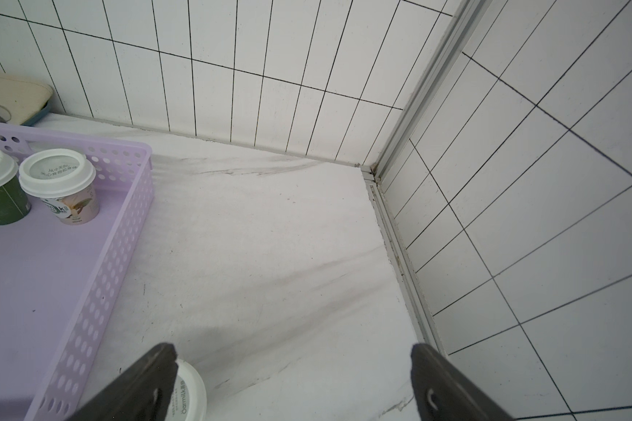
Question: How far is the lilac basket at column 40, row 272 from where the fingertips are? Tell me briefly.
Answer: 36.6 cm away.

Question: How far off are the gripper fingertips from the yogurt cup at column 57, row 173? Tell me briefly.
Answer: My estimate: 37.5 cm.

